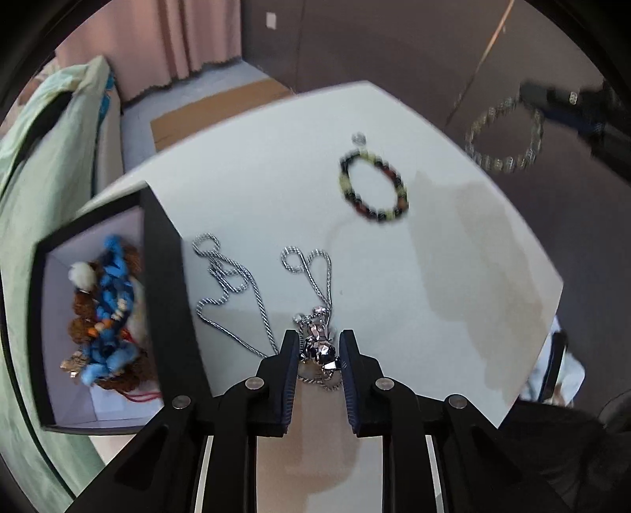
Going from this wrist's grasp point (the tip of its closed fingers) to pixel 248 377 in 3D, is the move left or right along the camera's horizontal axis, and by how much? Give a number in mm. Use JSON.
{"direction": "left", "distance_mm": 38}

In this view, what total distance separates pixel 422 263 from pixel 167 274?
6.35 inches

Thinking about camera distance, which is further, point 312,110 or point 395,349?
point 312,110

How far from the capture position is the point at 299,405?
0.122m

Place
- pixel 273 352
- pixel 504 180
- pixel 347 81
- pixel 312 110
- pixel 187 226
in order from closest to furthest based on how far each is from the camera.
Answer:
pixel 273 352, pixel 187 226, pixel 312 110, pixel 504 180, pixel 347 81

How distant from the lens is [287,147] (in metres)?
0.188

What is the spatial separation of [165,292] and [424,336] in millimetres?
152

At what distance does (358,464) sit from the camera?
0.110 metres

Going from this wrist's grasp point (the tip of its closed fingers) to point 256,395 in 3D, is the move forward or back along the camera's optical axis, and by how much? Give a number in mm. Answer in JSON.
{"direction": "back", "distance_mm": 61}

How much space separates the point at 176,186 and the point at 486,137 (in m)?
0.635

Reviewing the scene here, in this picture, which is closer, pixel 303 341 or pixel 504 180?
pixel 303 341

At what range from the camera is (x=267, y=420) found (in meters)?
0.062

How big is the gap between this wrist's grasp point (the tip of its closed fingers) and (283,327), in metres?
0.021

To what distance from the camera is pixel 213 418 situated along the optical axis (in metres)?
0.061

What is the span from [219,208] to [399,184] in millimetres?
144

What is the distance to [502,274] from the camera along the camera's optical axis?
17.0 centimetres

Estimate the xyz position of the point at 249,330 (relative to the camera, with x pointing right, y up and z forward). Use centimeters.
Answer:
(-3.9, -3.2, 13.4)

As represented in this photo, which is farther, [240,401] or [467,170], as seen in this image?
[467,170]

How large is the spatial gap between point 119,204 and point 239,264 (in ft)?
0.275

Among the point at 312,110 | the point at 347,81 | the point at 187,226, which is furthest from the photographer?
the point at 347,81

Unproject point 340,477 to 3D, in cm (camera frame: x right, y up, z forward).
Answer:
(1.4, -12.0, 10.6)

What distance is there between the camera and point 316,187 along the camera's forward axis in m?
0.175

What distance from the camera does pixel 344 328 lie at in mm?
141

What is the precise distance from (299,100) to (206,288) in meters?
0.220

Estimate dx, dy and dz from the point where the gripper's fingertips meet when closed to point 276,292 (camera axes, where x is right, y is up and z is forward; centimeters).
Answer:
(-2.4, 2.4, 1.3)

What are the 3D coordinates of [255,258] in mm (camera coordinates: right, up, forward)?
(-39, 10, 150)

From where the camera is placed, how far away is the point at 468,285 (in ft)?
0.531
